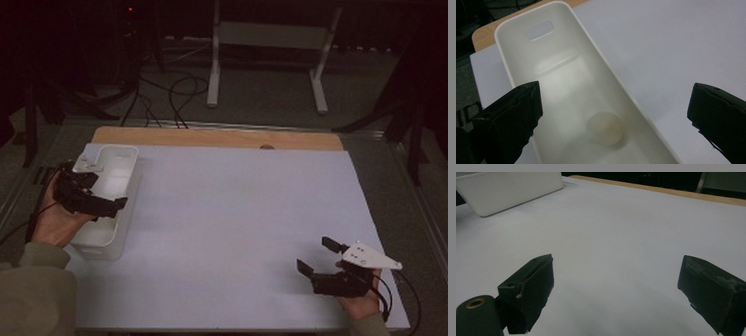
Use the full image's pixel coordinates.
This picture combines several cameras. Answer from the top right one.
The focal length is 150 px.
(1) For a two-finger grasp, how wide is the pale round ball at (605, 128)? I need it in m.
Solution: 0.045m
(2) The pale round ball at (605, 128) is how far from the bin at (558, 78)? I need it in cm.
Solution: 11.3cm
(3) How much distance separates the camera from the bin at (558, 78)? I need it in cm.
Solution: 25.1cm
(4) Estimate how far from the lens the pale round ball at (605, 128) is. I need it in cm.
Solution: 21.2cm
